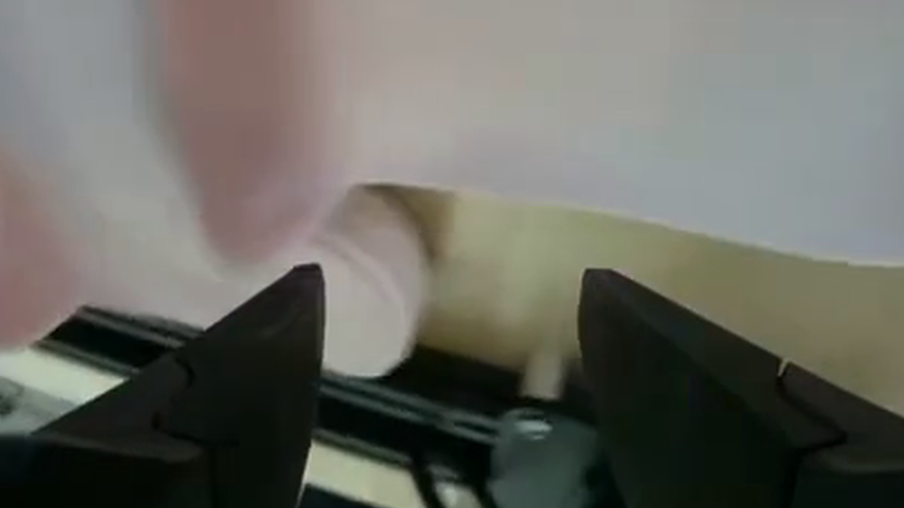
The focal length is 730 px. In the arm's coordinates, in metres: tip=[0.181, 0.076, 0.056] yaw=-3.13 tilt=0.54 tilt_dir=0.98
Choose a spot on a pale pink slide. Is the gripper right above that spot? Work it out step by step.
Pale pink slide: at (565, 14)
Spot straight below the gripper: (540, 53)
Error right in the image ~ 0.004 m
Error up in the image ~ 0.010 m
Image right, in the arm's axes = (cos(yaw), sin(yaw)) = (cos(-3.13), sin(-3.13)) = (-1.000, -0.012)
Image up, in the arm's axes = (-sin(yaw), cos(yaw)) = (0.012, -1.000)
Move = error right * image right + error up * image up = 0.004 * (-1.000, -0.012) + 0.010 * (0.012, -1.000) = (-0.004, -0.010) m
Goal = tip + move = (0.181, 0.076) + (-0.004, -0.010) = (0.177, 0.066) m
Length of the move = sqrt((-0.004)**2 + (-0.010)**2) = 0.011 m
Lined up (within 0.02 m)? 0.011 < 0.02, so yes
